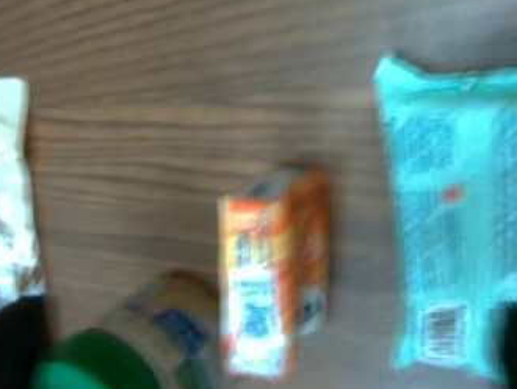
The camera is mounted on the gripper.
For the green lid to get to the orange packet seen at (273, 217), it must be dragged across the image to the right.
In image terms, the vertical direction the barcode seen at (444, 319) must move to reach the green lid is down.
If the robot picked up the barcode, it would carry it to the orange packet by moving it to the left in the frame.
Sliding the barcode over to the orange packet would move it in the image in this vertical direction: up.
